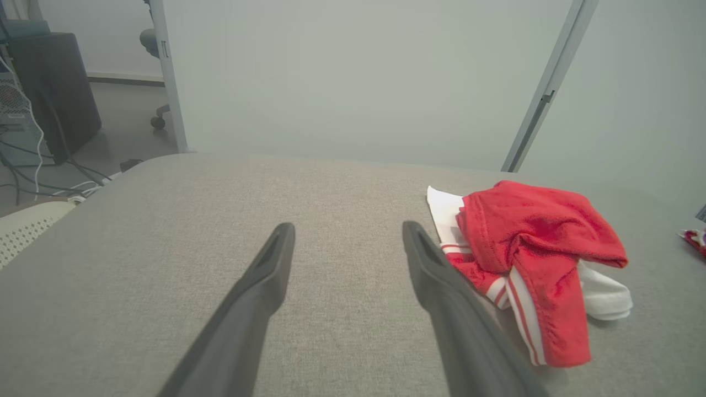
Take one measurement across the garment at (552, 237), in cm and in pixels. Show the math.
True size ≈ 12.4 cm
Endpoints: (484, 294), (591, 206)
Apparent size = √((591 − 484)² + (294 − 206)²) = 139 px
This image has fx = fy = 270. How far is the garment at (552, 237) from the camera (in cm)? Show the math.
Depth = focal length × true size ÷ apparent size = 270 × 12.4 ÷ 139 = 24.1 cm
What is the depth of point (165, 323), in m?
0.20
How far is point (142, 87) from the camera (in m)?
2.20
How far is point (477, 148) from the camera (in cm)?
82.3
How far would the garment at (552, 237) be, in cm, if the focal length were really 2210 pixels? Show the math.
Depth = focal length × true size ÷ apparent size = 2210 × 12.4 ÷ 139 = 197.2 cm
